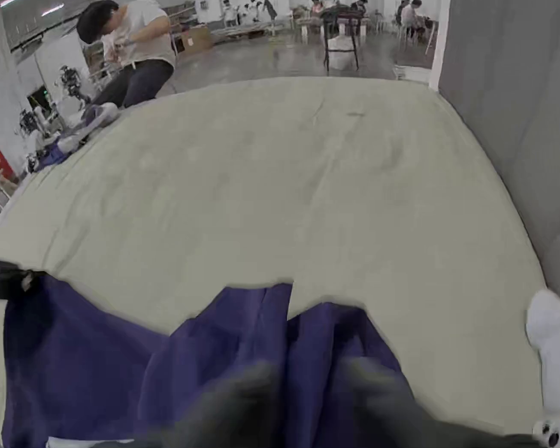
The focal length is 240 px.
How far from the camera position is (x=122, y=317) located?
0.244 meters

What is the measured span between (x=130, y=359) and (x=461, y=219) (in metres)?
0.421

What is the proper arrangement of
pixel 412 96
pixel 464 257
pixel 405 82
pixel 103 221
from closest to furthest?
pixel 464 257 → pixel 103 221 → pixel 412 96 → pixel 405 82

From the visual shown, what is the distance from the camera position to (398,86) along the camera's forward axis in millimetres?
609

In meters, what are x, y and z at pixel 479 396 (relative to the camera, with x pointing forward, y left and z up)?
(0.130, -0.179, -0.153)

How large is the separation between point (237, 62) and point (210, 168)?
13.401ft

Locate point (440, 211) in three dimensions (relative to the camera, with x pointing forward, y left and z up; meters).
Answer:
(0.276, -0.209, 0.022)

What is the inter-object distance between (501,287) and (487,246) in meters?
0.059

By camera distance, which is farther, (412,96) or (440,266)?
(412,96)

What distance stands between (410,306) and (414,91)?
0.656 meters

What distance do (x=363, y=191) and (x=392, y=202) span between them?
4.2 centimetres

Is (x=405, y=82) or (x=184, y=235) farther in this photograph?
(x=405, y=82)

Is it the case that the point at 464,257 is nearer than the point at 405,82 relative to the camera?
Yes

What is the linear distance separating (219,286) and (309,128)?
339 millimetres

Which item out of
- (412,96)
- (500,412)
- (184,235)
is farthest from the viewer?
(412,96)

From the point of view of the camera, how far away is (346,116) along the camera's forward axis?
1.550 feet

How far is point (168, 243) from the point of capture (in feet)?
1.004

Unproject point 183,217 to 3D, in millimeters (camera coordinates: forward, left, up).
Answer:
(333, 137, 11)

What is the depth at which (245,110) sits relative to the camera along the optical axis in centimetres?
55.4

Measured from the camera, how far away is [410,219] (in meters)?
0.275

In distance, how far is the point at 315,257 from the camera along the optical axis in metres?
0.259

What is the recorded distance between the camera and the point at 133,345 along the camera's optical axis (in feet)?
0.656

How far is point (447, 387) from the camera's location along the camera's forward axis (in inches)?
5.73
